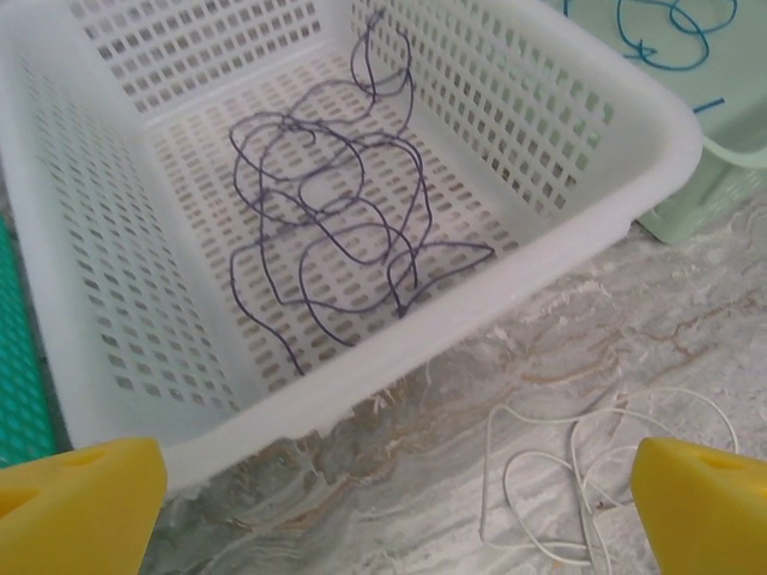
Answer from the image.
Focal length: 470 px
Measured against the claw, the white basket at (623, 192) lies right.
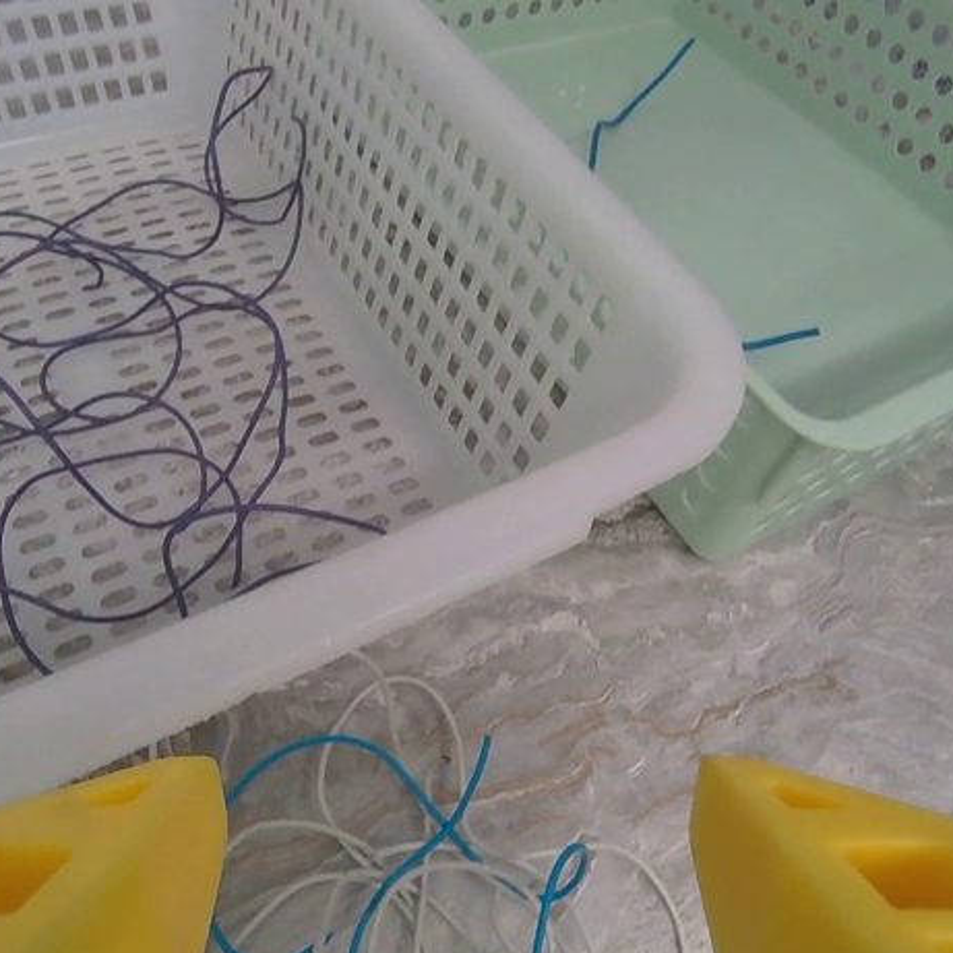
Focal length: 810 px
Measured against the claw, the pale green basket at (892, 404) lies right.
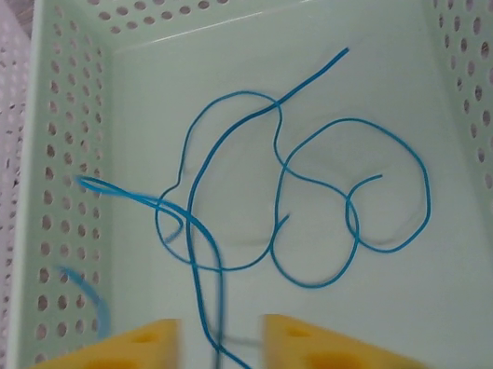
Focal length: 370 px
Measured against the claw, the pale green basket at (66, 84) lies left.
